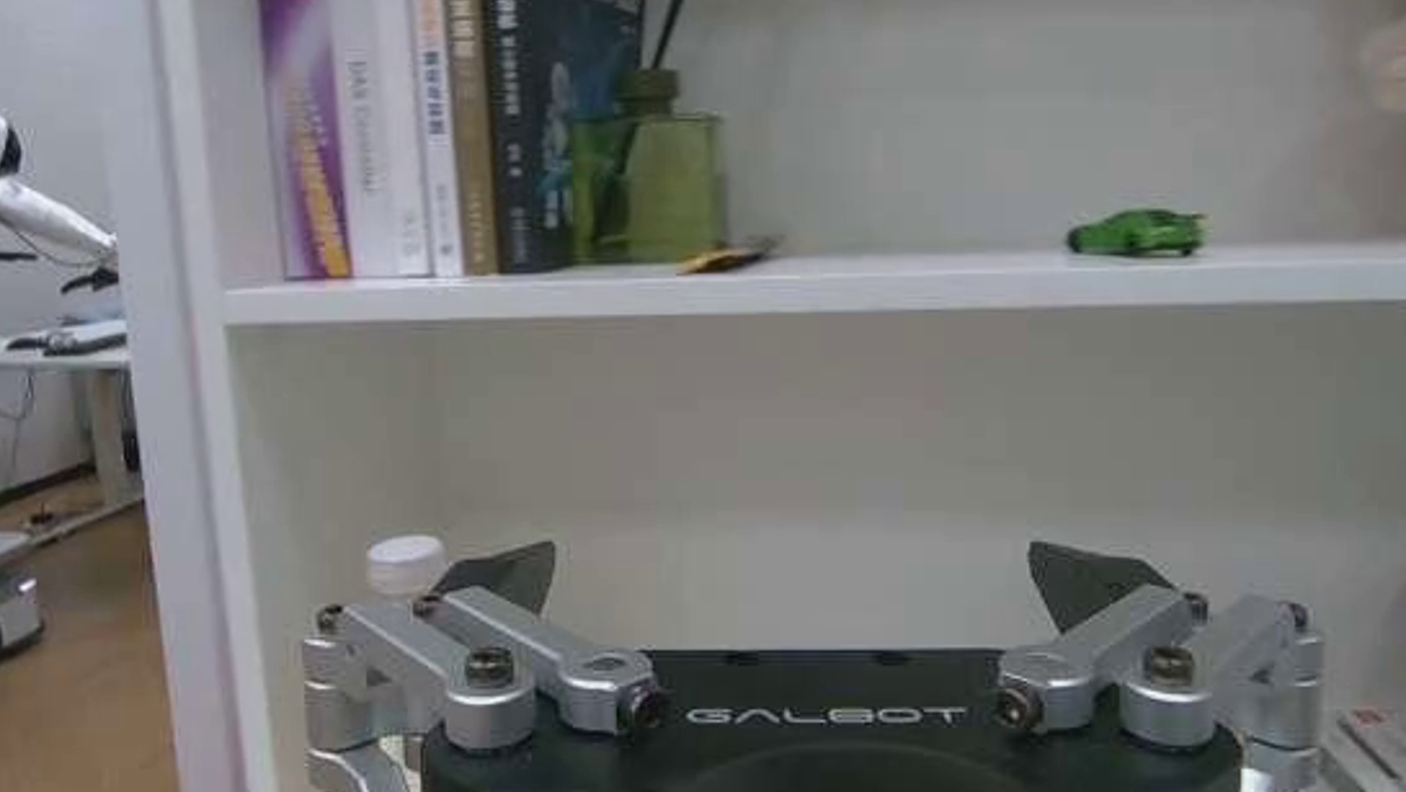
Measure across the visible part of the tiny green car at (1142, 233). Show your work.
True size ≈ 7.4 cm
Opposite edges: (1069, 233), (1203, 233)
Size in the image = 1203 - 1069 = 134 px
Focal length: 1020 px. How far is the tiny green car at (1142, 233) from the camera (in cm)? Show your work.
Distance = focal length × true size / size in the image = 1020 × 7.4 / 134 = 56.3 cm
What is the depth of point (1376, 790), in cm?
59.2
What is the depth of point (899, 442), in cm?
73.6
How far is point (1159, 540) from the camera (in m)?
0.72
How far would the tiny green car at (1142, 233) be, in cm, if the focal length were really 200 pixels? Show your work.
Distance = focal length × true size / size in the image = 200 × 7.4 / 134 = 11.0 cm
